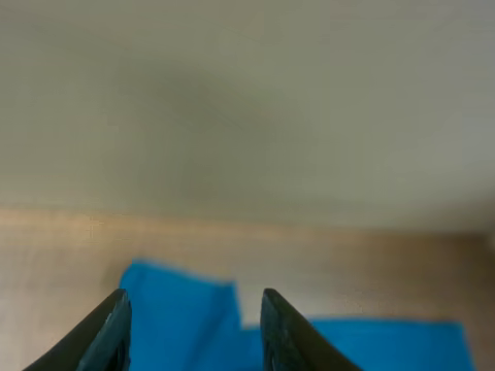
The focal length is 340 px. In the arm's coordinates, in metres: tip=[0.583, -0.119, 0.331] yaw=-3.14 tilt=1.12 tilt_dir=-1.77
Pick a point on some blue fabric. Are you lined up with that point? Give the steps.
Blue fabric: pixel (190, 338)
Going straight down, the gripper lands: below the image
Error right in the image ≈ 0.125 m
Error up in the image ≈ 0.060 m
Image right, in the arm's axes = (cos(yaw), sin(yaw)) = (cos(-3.14), sin(-3.14)) = (-1.000, -0.002)
Image up, in the arm's axes = (-sin(yaw), cos(yaw)) = (0.002, -1.000)
Move = error right · image right + error up · image up = 0.125 · (-1.000, -0.002) + 0.060 · (0.002, -1.000) = (-0.125, -0.060) m
Target = tip + move = (0.583, -0.119) + (-0.125, -0.060) = (0.458, -0.179) m
Distance to move = √((-0.125)² + (-0.060)²) = 0.139 m
Lined up (within 0.02 m)? 0.139 ≥ 0.02, so no
